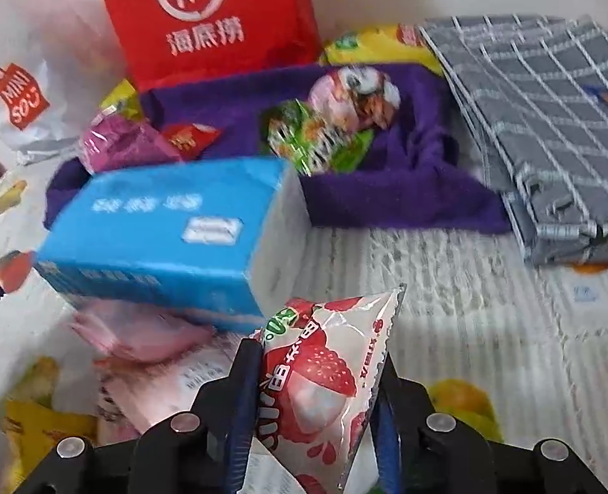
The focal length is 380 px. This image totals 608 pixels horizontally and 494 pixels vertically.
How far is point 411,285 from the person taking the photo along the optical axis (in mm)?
202

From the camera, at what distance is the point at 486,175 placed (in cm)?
23.2

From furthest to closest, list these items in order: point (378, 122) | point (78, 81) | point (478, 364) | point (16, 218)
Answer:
1. point (78, 81)
2. point (16, 218)
3. point (378, 122)
4. point (478, 364)

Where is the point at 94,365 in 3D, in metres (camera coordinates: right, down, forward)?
(-0.127, 0.071, 0.199)

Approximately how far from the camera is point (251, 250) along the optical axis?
0.16m

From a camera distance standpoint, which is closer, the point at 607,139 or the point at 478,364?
the point at 478,364

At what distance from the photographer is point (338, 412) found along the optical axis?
0.291 ft

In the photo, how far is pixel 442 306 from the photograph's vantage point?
0.621 feet

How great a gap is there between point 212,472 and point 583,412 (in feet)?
0.53

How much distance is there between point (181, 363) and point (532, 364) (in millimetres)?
167

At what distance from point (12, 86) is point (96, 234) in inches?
15.57

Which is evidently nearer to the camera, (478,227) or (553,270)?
(553,270)

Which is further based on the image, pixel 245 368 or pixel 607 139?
pixel 607 139

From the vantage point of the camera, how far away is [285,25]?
13.75 inches

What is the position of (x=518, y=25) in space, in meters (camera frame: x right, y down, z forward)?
(0.243, -0.254, 0.334)

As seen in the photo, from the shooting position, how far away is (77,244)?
19.0 cm

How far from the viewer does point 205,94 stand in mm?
408

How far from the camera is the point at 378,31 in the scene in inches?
15.51

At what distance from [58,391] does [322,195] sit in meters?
0.21

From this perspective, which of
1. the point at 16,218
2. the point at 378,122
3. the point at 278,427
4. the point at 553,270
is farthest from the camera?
the point at 16,218

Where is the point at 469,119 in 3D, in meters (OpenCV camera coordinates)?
(0.141, -0.109, 0.293)

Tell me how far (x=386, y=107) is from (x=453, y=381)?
0.21m

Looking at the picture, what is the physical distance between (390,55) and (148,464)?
411mm
